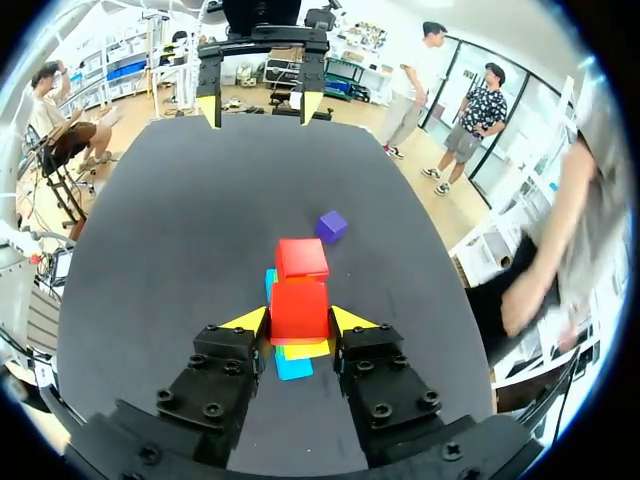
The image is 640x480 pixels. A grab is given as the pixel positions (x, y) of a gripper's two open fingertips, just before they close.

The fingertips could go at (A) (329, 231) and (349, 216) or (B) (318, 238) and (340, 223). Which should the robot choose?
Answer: B

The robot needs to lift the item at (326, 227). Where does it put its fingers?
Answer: [[305, 217], [354, 244]]

